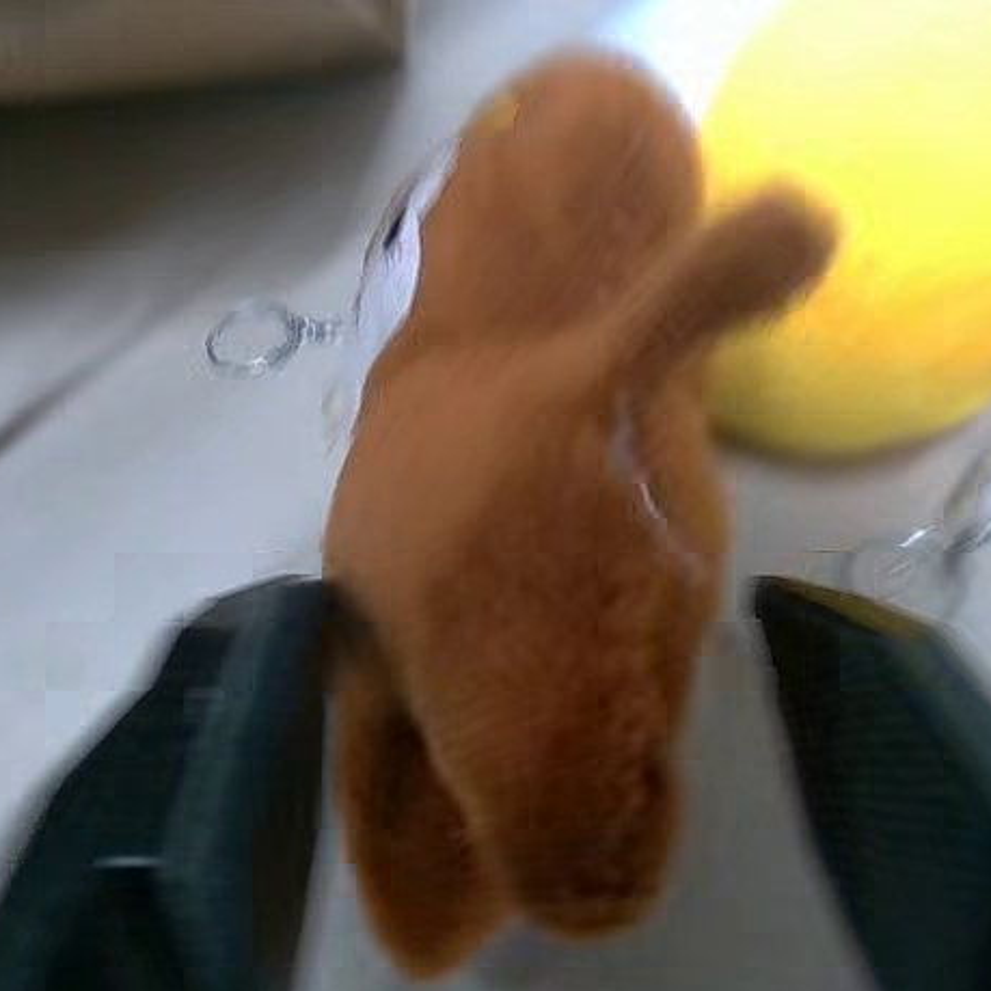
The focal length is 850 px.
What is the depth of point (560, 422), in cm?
7.2
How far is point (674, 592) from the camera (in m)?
0.070
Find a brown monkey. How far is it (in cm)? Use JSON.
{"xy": [525, 540], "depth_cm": 7.2}
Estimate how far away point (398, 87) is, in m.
0.211
